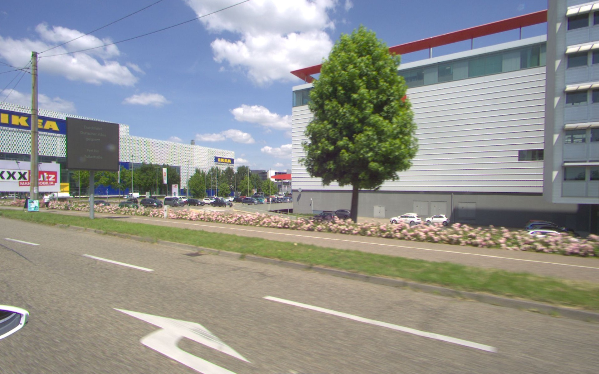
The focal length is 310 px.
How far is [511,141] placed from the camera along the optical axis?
45.1 meters

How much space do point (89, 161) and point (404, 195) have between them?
47430 millimetres

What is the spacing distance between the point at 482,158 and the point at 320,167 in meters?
44.0

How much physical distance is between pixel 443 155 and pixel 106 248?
5094 cm

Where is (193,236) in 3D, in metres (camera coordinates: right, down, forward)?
(-3.59, 1.43, 10.38)

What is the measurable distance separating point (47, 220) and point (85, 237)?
8.24 meters

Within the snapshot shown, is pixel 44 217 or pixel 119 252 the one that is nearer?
pixel 119 252

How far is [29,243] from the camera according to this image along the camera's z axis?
9.40 m

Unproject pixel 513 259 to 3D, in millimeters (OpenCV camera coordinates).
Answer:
(5048, 1521, 7247)

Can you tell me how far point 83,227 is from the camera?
13.9 metres

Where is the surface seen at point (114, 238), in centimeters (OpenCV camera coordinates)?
(-666, 159, 1103)

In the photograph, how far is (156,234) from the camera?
10503 millimetres

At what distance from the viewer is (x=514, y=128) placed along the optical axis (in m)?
44.8

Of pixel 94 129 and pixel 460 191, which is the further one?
pixel 460 191

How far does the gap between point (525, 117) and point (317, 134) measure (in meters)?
45.5

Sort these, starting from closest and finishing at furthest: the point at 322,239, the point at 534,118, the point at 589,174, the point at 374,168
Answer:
1. the point at 322,239
2. the point at 374,168
3. the point at 589,174
4. the point at 534,118

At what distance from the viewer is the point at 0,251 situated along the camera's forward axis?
7.98m

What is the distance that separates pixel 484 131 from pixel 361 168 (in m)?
44.3

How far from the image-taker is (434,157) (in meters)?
50.7

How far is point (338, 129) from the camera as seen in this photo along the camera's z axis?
12.1 metres

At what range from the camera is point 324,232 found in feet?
40.8

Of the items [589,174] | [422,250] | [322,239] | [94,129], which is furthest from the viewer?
[589,174]

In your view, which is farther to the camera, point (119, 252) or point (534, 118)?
point (534, 118)
